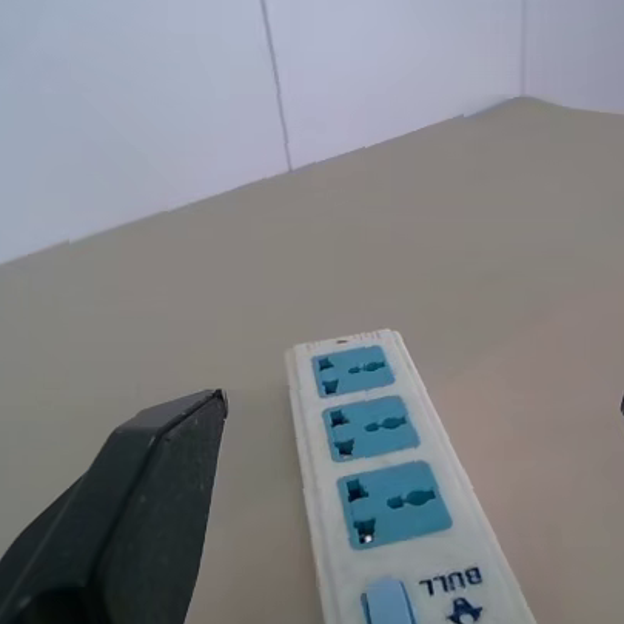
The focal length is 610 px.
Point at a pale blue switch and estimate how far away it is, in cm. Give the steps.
Pixel: (387, 607)
Edges: (367, 619), (410, 607)
Size in pixels = √((410 - 367)² + (619 - 607)²) = 45 px
Physical size ≈ 1.2 cm
Distance from the camera = focal length × physical size / size in pixels = 610 × 1.2 / 45 = 16.3 cm
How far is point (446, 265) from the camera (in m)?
0.42
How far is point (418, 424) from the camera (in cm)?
23.2
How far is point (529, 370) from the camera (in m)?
0.31
